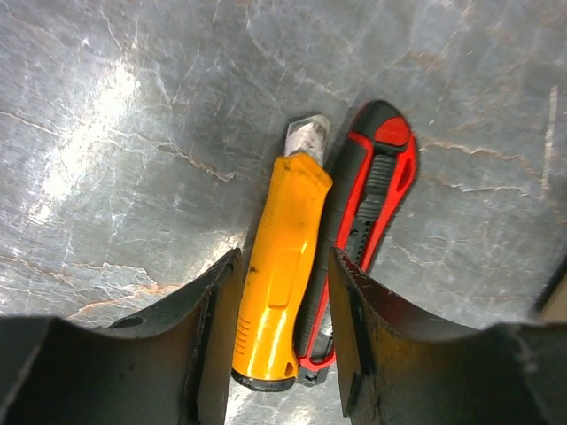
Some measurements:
Query: Which is farther away in this picture, point column 197, row 375 or point column 416, row 287?
Result: point column 416, row 287
Query: dist point column 465, row 86 to point column 197, row 375? Use millimeters. Digits only.
Result: 181
Query: What's the camera depth reading for point column 135, row 220? Use millimeters. Digits only.
Result: 155
Query: Find the depth of point column 173, row 222. Use millimeters. Digits only.
Result: 160
